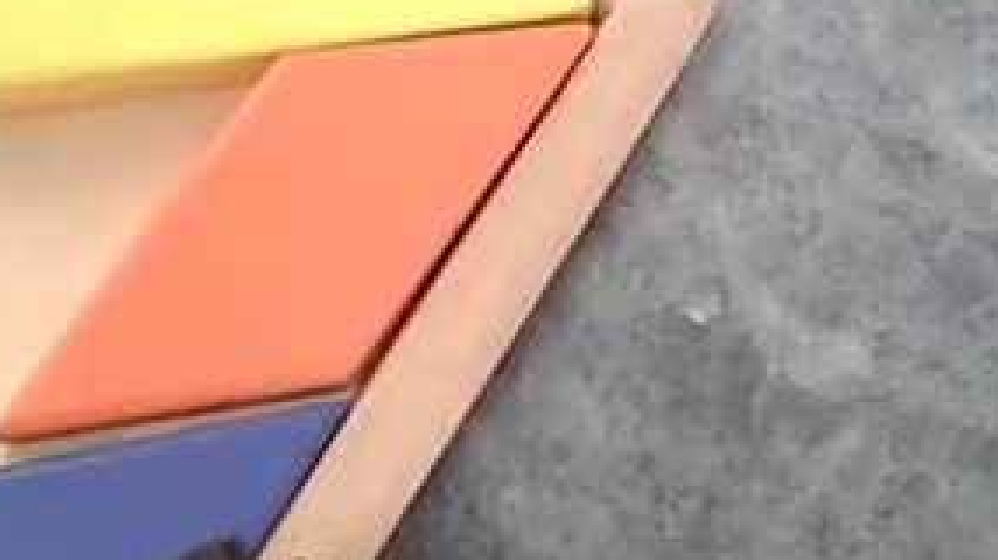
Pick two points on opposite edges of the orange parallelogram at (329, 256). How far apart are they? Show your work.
Physical size ≈ 2.6 cm
Edges: (198, 161), (405, 311)
Size in pixels = √((405 − 198)² + (311 − 161)²) = 256 px
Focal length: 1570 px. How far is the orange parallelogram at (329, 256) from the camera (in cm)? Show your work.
Distance from the camera = focal length × physical size / size in pixels = 1570 × 2.6 / 256 = 15.9 cm
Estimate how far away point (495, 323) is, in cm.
16.4
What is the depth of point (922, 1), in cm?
19.2
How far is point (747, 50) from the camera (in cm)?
18.6
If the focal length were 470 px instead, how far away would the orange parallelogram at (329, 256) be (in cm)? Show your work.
Distance from the camera = focal length × physical size / size in pixels = 470 × 2.6 / 256 = 4.8 cm
